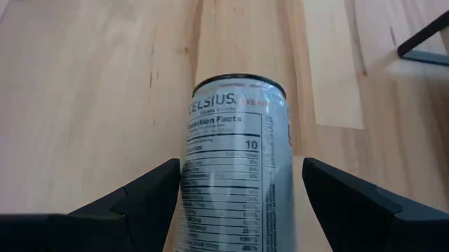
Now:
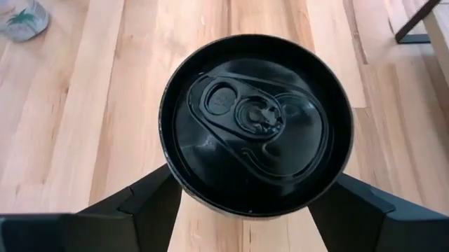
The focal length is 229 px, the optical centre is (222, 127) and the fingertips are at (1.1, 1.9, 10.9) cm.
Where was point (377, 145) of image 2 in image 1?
[374, 178]
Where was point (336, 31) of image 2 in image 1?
[334, 29]
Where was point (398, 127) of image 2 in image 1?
[398, 159]
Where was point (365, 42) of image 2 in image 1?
[366, 49]
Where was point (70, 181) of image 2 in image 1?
out of view
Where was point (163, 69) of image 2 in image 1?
[91, 32]
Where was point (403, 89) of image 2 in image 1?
[404, 112]
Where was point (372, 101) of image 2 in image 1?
[370, 122]
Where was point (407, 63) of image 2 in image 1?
[409, 83]
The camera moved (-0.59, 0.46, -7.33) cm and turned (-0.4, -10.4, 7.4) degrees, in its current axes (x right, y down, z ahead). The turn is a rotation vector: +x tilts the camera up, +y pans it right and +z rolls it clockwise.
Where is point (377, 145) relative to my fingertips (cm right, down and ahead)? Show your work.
Same point in image 1: (374, 178)
Lens distortion: small
With the camera's turn undone = (374, 178) rotated by (0.4, 10.4, -7.4) degrees = (449, 158)
Disparity in x = 449 - 377 = 72 px
Pixels from centre = 449 - 222 = 227 px
Depth = (focal length * move right - pixels from centre * move ahead) / disparity = (229 * (-0.59) - 227 * (-7.33)) / 72 = (-135.11 - (-1663.91)) / 72 = 1528.8 / 72 = 21.2 cm
Right of the camera: about 14.6 cm
Down from the camera: about 1.7 cm
From the fingertips = (right, down, depth) - fingertips = (14.6, 1.7, 21.2) - (1.1, 1.9, 10.9) = (13.5, -0.2, 10.3) cm
If I closed now, would that point be between the fingertips? no
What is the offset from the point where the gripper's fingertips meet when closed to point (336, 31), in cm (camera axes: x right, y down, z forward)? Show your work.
Same point in image 1: (334, 29)
Lens distortion: small
With the camera's turn undone = (334, 29) rotated by (0.4, 10.4, -7.4) degrees = (375, -2)
Disparity in x = 375 - 336 = 39 px
Pixels from centre = 375 - 222 = 153 px
Depth = (focal length * move right - pixels from centre * move ahead) / disparity = (229 * (-0.59) - 153 * (-7.33)) / 39 = (-135.11 - (-1121.49)) / 39 = 986.38 / 39 = 25.3 cm
Right of the camera: about 12.8 cm
Down from the camera: about -10.8 cm
From the fingertips = (right, down, depth) - fingertips = (12.8, -10.8, 25.3) - (1.1, 1.9, 10.9) = (11.7, -12.7, 14.4) cm
If I closed now, would that point be between the fingertips? no
